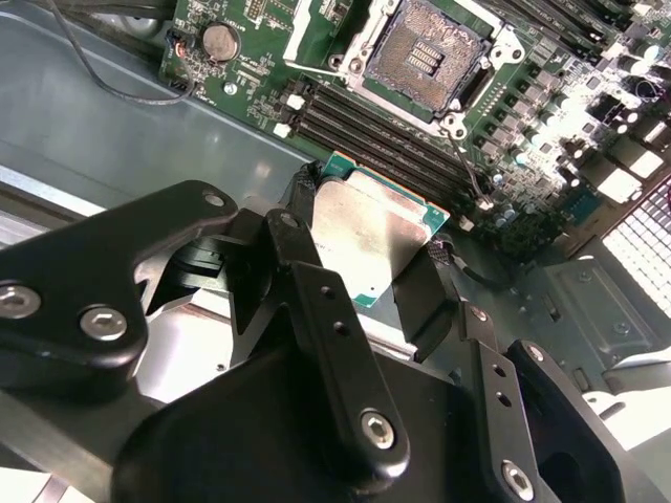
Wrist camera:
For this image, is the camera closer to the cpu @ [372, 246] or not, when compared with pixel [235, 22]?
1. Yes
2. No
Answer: 1.
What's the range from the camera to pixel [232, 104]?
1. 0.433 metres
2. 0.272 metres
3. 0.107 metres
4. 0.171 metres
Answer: 2.
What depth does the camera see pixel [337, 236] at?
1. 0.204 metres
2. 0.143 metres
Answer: 2.
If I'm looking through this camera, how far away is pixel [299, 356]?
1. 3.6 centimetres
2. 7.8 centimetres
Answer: 2.
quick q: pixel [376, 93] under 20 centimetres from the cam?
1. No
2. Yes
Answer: 1.
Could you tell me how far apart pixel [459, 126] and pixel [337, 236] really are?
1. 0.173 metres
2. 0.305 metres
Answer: 1.
